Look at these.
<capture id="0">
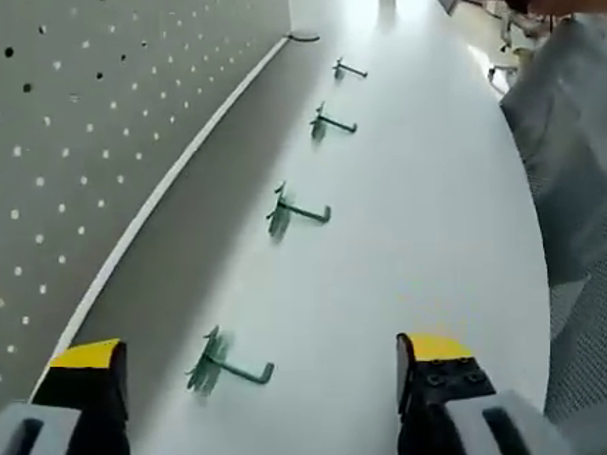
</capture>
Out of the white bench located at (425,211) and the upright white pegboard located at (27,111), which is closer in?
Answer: the upright white pegboard
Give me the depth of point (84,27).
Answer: 11.9 cm
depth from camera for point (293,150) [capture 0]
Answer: 28.2 cm
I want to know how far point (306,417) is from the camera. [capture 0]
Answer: 15.2 cm
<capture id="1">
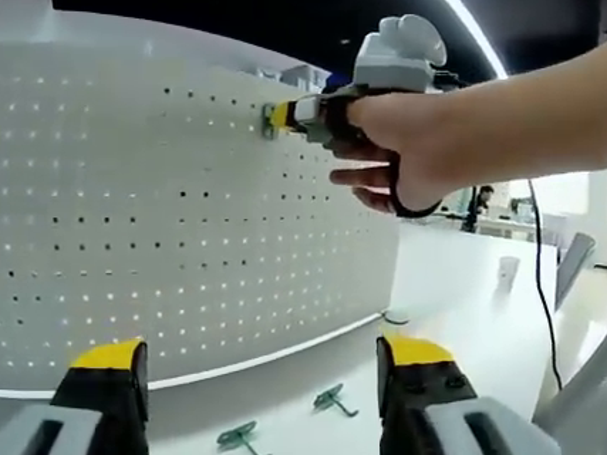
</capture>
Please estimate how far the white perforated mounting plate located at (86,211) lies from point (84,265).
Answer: 5.2 cm
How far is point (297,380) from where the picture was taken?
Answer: 35.8 cm
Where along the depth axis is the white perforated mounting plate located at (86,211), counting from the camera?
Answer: 22.1 cm
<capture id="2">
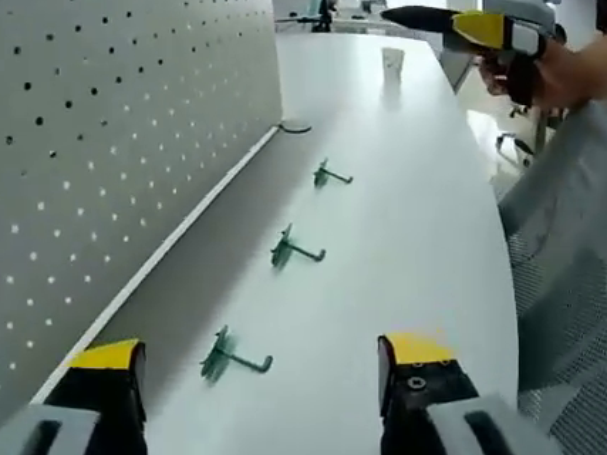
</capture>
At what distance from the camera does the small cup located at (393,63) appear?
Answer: 74.3 cm
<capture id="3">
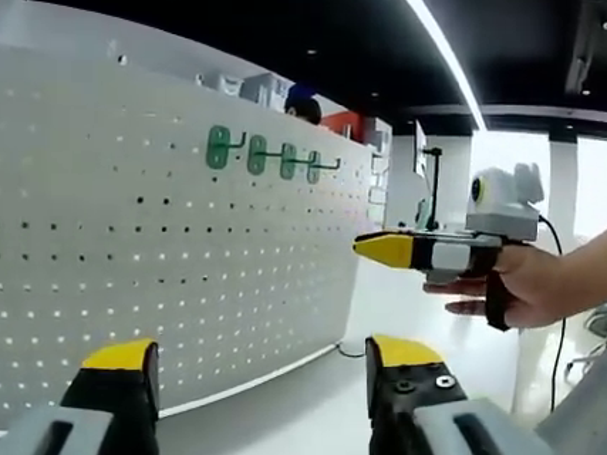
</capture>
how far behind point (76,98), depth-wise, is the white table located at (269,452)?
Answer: 9.4 cm
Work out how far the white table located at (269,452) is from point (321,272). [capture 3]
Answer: 27.5 cm
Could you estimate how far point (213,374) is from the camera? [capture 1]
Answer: 34.1 cm
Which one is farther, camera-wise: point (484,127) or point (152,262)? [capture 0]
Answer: point (484,127)
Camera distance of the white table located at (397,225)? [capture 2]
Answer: 31.5 cm
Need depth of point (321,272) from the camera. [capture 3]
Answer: 46.2 cm
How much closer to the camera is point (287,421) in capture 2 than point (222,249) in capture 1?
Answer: 15.1 cm
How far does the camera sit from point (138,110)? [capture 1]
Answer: 23.6 cm
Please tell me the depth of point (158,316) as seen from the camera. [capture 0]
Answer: 18.6 cm
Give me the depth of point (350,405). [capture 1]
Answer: 31.3 cm
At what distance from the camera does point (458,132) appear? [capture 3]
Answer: 496.0 cm
